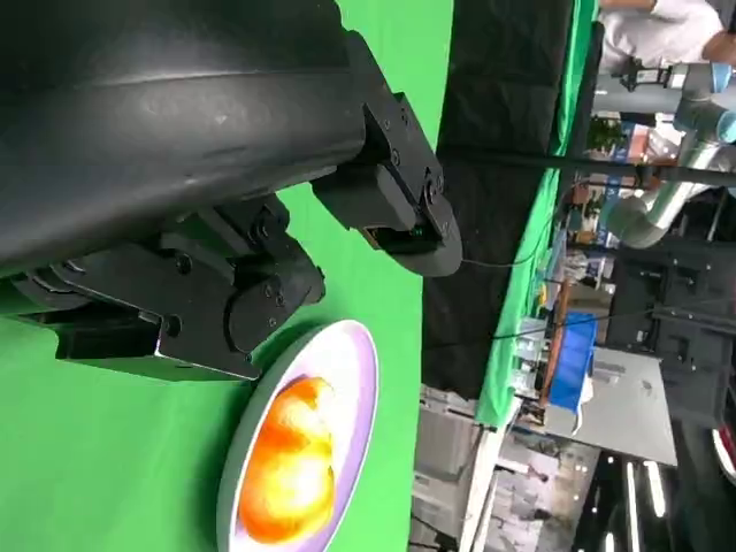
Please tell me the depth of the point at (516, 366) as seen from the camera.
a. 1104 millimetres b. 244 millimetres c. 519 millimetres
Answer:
a.
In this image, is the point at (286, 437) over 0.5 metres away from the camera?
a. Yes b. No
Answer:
b.
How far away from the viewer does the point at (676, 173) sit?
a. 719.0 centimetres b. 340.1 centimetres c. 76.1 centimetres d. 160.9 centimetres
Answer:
c.
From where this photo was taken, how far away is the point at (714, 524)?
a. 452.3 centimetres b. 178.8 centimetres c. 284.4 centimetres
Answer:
a.
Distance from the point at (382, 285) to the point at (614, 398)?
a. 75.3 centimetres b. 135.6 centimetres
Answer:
b.
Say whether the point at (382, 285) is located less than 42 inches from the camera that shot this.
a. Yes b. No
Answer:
a.
